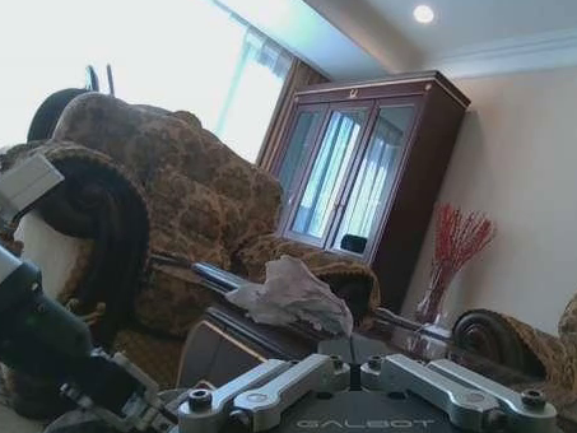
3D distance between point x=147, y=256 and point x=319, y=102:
279 cm.
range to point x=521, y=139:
285 cm.
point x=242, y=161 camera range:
215 cm.
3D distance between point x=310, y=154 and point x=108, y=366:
345 cm.
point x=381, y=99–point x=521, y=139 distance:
94 cm.
